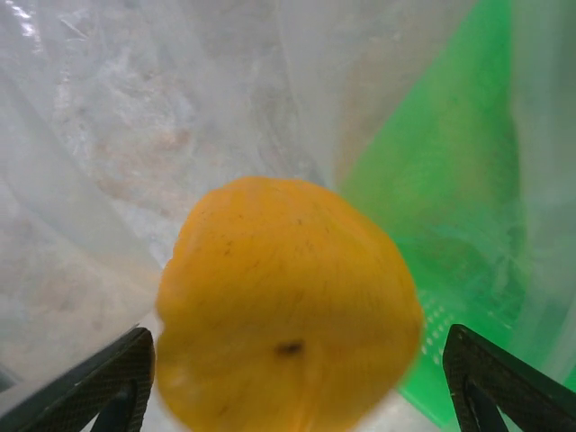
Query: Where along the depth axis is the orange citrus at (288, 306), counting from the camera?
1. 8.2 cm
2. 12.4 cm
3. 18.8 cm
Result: 1. 8.2 cm
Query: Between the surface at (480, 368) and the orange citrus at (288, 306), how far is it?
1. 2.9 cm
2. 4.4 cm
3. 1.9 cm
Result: 2. 4.4 cm
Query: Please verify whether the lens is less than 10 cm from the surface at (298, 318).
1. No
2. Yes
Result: 2. Yes
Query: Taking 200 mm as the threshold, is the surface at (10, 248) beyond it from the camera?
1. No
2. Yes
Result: 2. Yes
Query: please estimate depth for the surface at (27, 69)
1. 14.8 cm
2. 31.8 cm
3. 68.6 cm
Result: 2. 31.8 cm
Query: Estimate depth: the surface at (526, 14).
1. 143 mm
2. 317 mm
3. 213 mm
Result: 3. 213 mm
